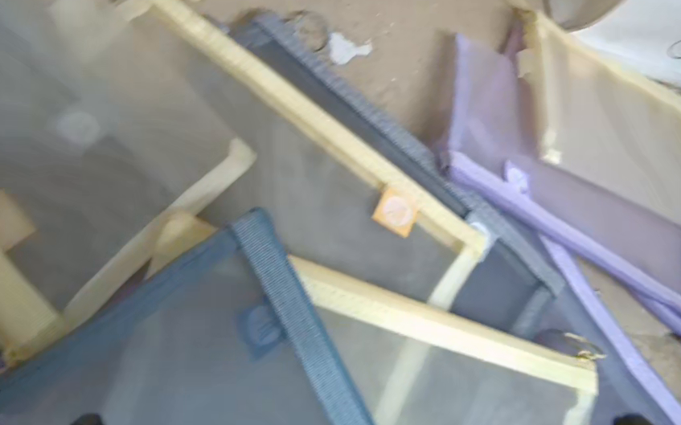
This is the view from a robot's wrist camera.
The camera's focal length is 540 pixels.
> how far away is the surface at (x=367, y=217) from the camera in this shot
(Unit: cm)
27.6
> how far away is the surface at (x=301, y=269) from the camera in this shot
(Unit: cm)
23.8
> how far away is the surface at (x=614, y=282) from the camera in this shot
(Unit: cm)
35.2
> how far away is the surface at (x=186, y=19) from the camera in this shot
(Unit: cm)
27.4
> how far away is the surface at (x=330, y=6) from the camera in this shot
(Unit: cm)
33.3
